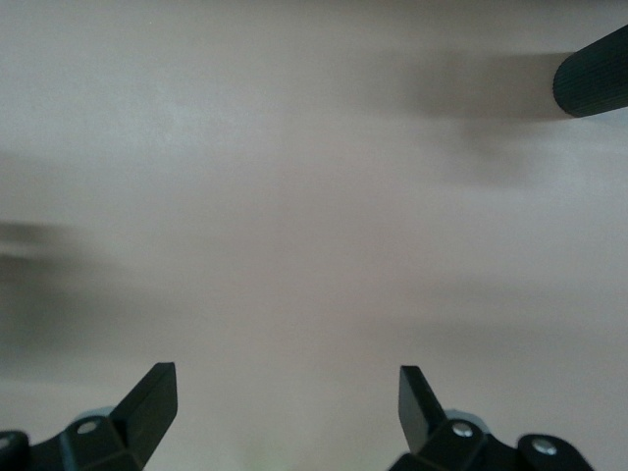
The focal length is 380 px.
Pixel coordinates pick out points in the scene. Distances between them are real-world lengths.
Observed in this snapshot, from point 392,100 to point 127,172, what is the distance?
0.429m

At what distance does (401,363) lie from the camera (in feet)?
2.086

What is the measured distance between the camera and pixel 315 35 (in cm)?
56.1

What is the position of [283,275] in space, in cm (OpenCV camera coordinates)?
(-5.4, 6.2, 61.8)

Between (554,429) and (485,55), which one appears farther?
(554,429)

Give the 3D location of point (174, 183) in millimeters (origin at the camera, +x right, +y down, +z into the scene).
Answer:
(-226, -86, 601)

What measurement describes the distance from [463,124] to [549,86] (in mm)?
137

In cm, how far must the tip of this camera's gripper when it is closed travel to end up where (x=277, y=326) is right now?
48.0

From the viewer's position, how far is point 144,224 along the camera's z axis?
2.008ft

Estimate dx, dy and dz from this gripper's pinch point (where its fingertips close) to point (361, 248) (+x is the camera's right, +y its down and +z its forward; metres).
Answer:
(0.083, -0.041, 0.444)

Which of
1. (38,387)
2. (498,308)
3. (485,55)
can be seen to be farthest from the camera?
(38,387)

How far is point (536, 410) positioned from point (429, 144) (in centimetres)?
48.6

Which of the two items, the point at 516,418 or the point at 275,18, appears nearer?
the point at 275,18

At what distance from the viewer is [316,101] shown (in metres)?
0.575

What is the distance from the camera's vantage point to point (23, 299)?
0.638 m

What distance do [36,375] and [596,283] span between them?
957 millimetres

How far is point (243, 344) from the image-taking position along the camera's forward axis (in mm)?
639

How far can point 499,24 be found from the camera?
551 millimetres

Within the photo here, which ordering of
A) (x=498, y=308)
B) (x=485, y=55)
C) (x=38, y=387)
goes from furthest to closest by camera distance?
(x=38, y=387) > (x=498, y=308) > (x=485, y=55)

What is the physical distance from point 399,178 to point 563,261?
29.6cm

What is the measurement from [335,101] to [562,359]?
1.845 ft

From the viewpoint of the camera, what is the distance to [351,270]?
2.014 ft

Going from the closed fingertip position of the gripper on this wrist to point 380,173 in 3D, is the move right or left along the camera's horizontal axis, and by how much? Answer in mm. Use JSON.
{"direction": "right", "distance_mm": 110}

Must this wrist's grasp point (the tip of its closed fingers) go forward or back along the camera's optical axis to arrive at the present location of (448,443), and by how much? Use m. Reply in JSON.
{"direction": "back", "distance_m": 0.064}

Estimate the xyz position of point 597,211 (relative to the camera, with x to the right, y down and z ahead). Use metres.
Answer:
(0.439, -0.040, 0.588)

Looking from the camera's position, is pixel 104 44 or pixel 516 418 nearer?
pixel 104 44

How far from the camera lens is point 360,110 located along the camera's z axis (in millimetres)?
576
